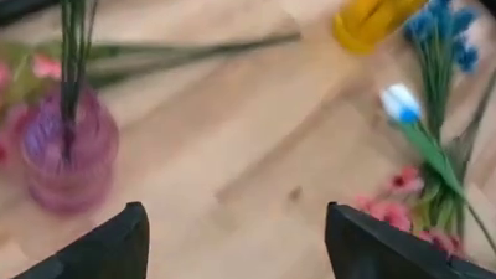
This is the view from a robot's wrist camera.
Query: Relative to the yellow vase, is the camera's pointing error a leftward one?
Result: yes
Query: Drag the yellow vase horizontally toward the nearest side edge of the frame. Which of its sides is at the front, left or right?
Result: right
